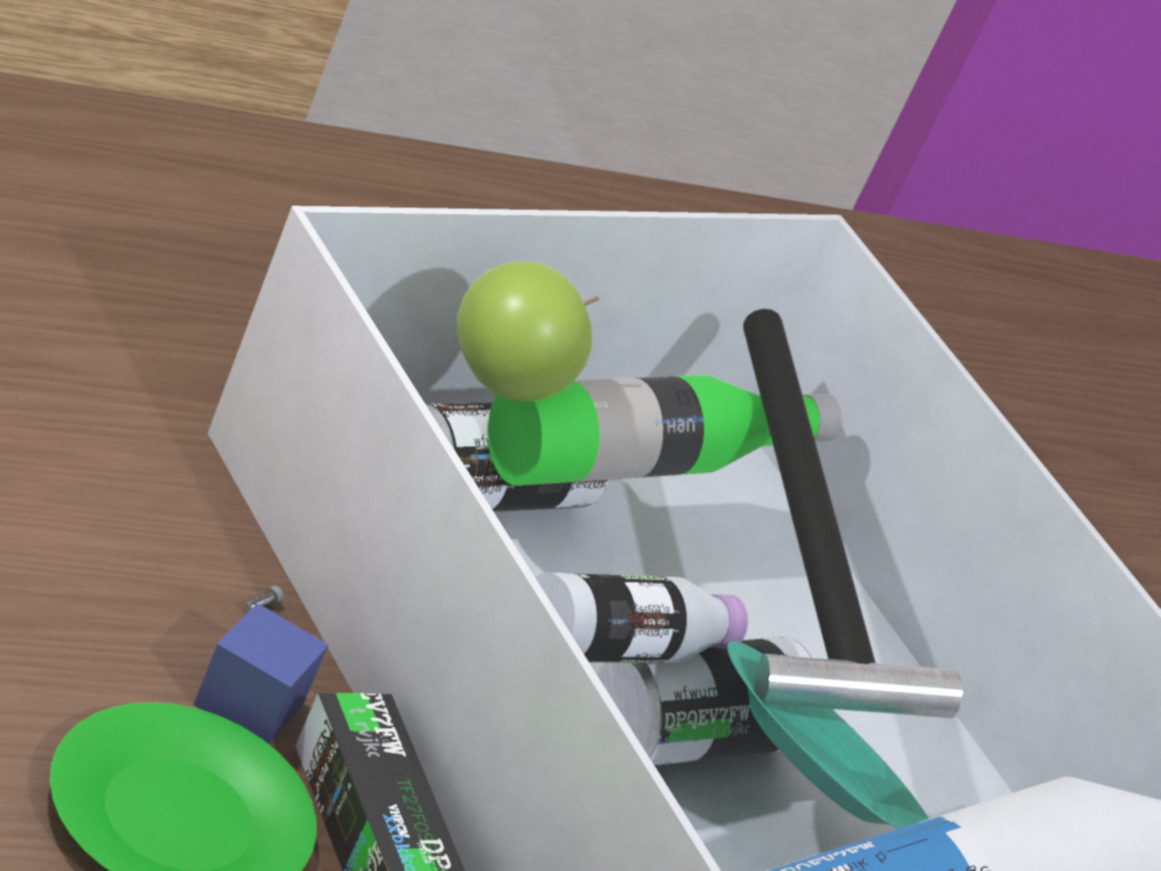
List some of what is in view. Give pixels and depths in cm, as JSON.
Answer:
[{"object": "bolt", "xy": [268, 598], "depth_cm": 172.1}, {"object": "plate", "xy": [180, 794], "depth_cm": 158.0}]

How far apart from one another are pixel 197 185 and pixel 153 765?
22.24 inches

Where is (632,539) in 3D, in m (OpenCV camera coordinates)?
(0.032, 0.065, 1.899)

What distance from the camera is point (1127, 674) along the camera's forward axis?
5.752ft

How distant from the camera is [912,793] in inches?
70.94

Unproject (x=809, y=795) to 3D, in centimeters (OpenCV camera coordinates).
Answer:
(13.2, 20.7, 176.6)

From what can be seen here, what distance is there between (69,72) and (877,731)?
1499 millimetres

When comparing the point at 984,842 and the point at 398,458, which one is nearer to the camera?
the point at 984,842

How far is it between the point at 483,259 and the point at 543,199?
0.360m

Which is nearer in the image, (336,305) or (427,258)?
(336,305)

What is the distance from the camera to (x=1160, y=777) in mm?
1734

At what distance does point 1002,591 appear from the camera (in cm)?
183.9

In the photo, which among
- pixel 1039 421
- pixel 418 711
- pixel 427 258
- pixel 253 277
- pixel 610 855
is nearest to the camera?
pixel 610 855

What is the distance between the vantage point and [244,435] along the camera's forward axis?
70.67 inches

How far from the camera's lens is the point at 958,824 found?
155.7cm

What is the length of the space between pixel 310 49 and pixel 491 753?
1.645m

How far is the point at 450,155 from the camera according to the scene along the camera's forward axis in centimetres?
218.9

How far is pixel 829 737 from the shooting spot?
1.721 m
